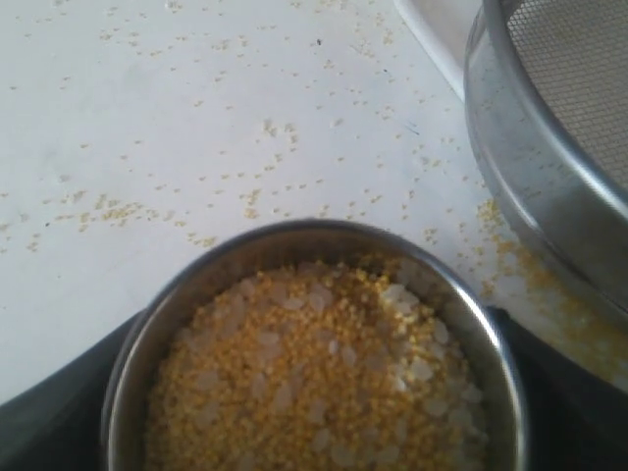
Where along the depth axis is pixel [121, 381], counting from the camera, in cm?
Around 8.0cm.

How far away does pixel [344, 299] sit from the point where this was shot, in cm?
Around 9.4cm.

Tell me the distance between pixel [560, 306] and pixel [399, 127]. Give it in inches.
Around 3.5in.

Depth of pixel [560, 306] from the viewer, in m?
Around 0.161m.

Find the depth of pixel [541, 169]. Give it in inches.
Around 5.1in.

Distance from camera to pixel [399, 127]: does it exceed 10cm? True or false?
True.

